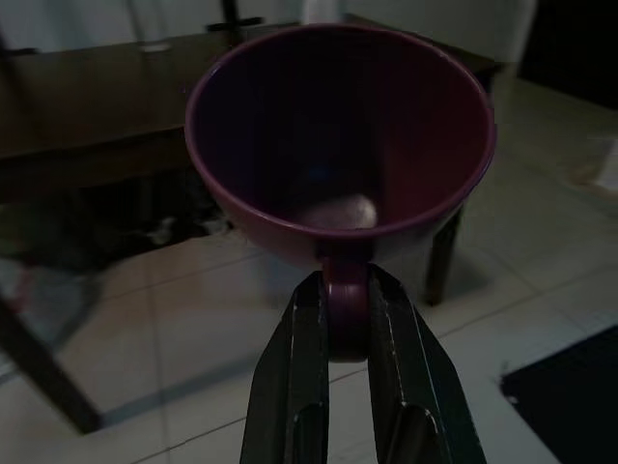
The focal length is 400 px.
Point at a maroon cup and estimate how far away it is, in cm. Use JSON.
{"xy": [340, 140], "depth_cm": 15.1}
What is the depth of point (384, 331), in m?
0.08
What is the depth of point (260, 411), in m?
0.07
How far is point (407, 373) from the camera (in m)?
0.07
